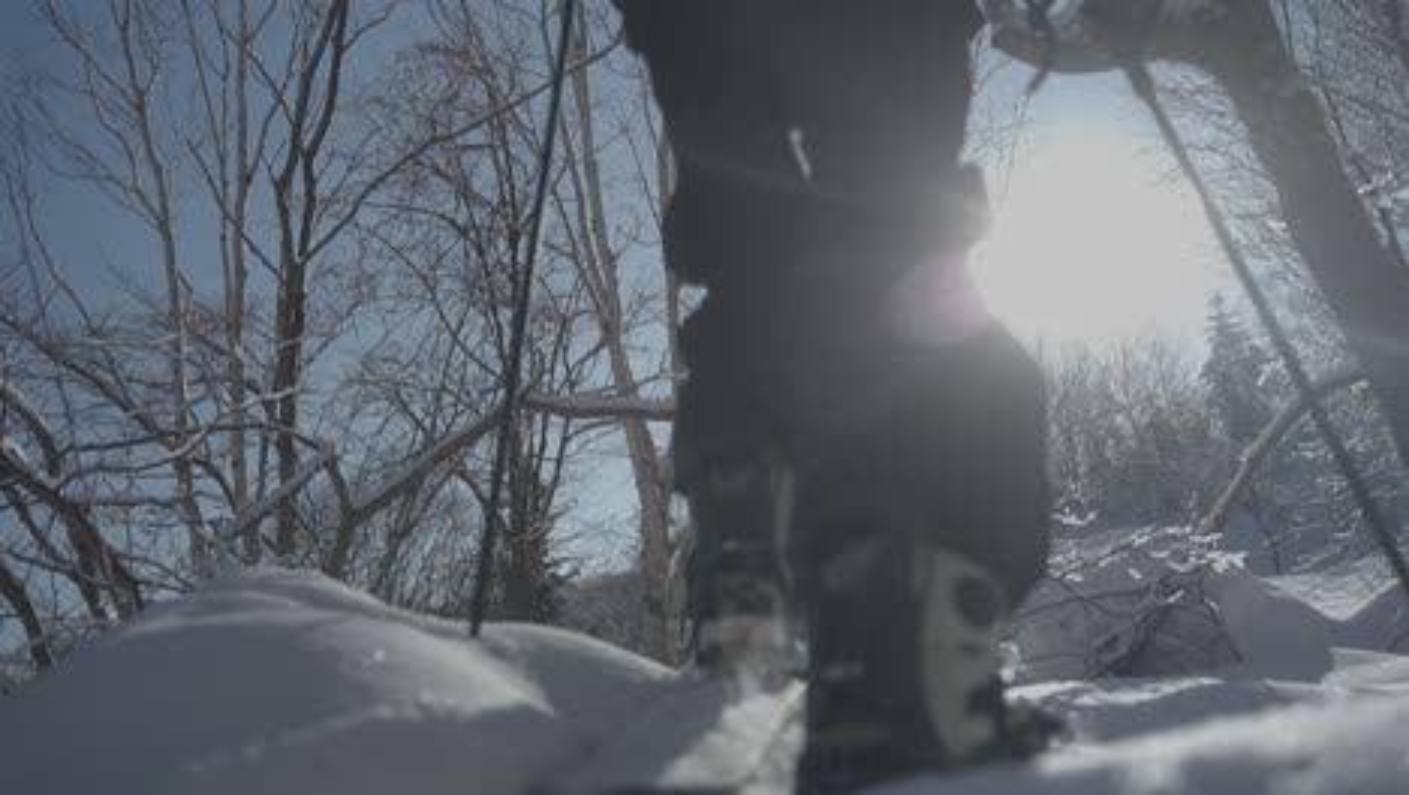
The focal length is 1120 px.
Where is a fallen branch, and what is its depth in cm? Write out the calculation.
Position in the image: (1265, 450)
Edge pixels: (1199, 534), (1341, 374)
Apparent size = sqrt((1341 - 1199)^2 + (534 - 374)^2) = 214 px
Actual size: about 93.3 cm
Distance = focal length * actual size / apparent size = 1120 * 93.3 / 214 = 488.3 cm
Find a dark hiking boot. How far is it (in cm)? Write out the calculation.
Position in the image: (742, 567)
Edge pixels: (739, 459), (742, 670)
Apparent size = sqrt((742 - 739)^2 + (670 - 459)^2) = 211 px
Actual size: about 33.7 cm
Distance = focal length * actual size / apparent size = 1120 * 33.7 / 211 = 178.9 cm
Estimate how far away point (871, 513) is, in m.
1.468
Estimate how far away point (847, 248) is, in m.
1.724
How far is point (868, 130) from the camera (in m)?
1.741
